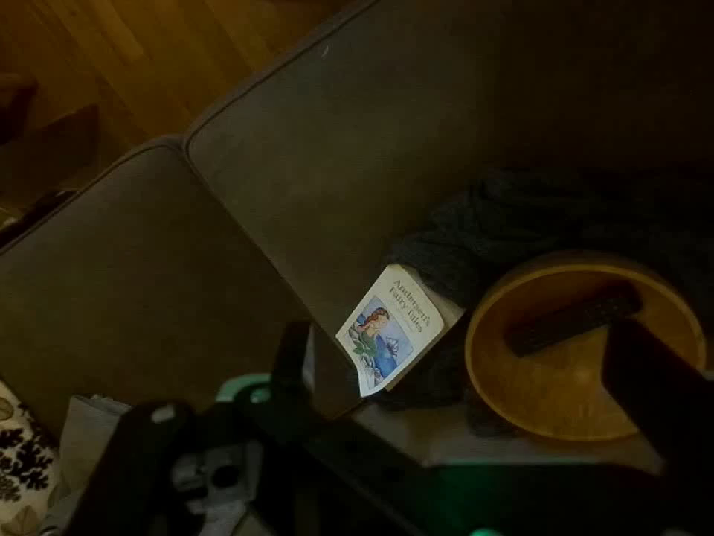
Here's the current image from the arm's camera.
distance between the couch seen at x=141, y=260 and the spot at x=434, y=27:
56.4 cm
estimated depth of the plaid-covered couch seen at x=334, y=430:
not in view
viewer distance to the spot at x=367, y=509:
8.0 cm
